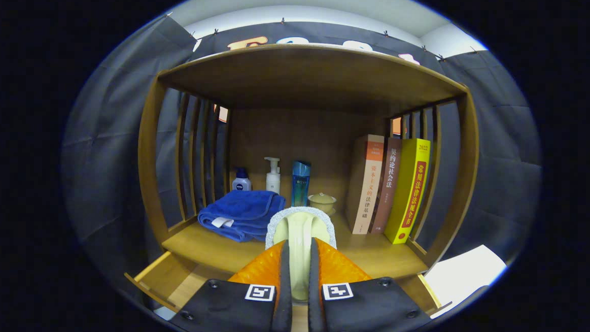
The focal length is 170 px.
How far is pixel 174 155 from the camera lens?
80.0 centimetres

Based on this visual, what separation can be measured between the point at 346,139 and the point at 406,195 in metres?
0.285

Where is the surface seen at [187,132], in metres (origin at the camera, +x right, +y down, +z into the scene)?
(-0.261, -0.099, 0.338)

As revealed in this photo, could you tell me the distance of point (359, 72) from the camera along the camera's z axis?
0.228m

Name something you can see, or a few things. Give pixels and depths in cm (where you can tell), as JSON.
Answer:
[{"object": "small blue-capped bottle", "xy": [241, 180], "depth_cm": 51.1}, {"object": "white sheet", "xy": [463, 277]}, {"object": "folded blue towel", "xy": [241, 213], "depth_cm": 33.4}, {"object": "drawer", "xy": [159, 280]}, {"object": "wooden countertop", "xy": [207, 246], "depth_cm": 26.3}, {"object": "teal bottle", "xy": [300, 183], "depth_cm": 47.5}]

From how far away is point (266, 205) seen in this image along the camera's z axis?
362 mm

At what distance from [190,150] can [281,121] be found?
11.87 inches

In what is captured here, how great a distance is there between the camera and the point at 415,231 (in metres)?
0.267

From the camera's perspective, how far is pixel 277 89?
0.349 m

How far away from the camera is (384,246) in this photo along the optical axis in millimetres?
290

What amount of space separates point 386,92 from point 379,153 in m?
0.161

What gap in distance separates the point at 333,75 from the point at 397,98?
167 millimetres

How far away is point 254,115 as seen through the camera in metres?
0.529

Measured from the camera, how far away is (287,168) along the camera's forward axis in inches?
21.05

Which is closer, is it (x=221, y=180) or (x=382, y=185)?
(x=382, y=185)

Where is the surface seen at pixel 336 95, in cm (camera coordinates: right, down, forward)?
(9.9, -19.7, 36.2)

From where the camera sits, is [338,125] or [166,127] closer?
[338,125]

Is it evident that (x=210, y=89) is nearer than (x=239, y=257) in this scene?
No
